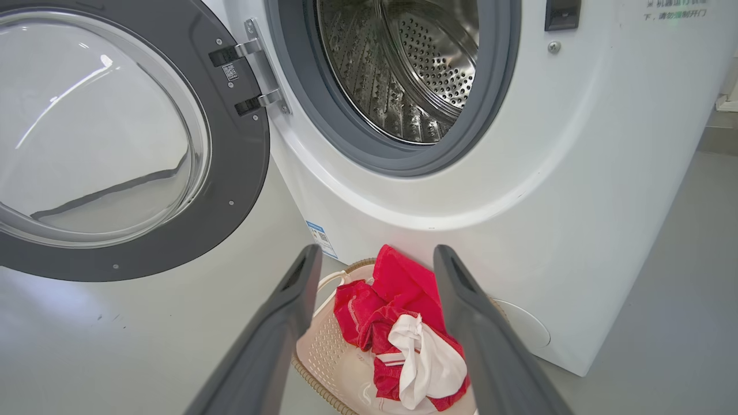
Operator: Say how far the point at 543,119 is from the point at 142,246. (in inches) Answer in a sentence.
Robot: The point at 142,246 lies at a distance from the point at 543,119 of about 23.6 inches.
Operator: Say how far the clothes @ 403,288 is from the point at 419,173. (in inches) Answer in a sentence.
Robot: The point at 419,173 lies at a distance from the clothes @ 403,288 of about 8.0 inches.
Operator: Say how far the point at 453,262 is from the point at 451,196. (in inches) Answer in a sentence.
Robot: The point at 451,196 lies at a distance from the point at 453,262 of about 11.7 inches.
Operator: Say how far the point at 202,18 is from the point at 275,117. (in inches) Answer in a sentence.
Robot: The point at 275,117 lies at a distance from the point at 202,18 of about 6.7 inches.
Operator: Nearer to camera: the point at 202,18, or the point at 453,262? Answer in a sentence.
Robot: Of the point at 453,262 and the point at 202,18, the one nearer the lens is the point at 453,262.
